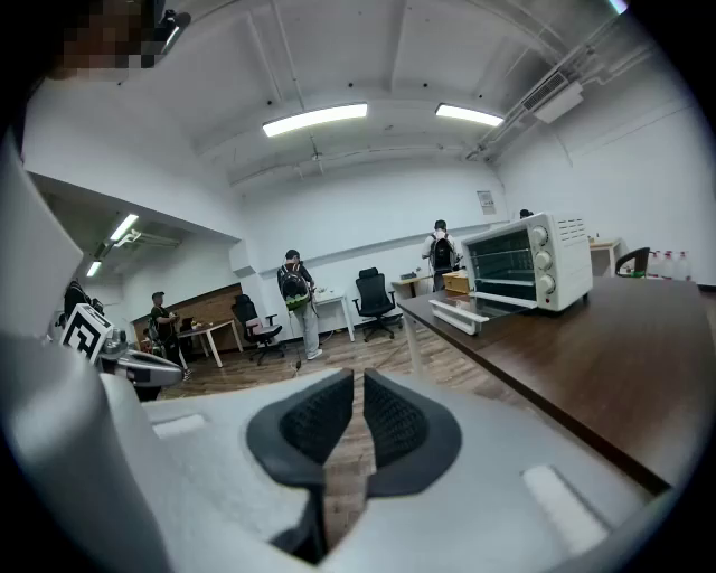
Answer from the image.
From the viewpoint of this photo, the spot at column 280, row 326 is 2.66 meters away.
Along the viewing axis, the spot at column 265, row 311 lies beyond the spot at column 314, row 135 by 0.82 meters.
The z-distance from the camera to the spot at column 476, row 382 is 1.02 meters.
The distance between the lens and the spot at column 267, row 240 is 2.83 meters.
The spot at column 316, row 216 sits 2.83 meters from the camera.
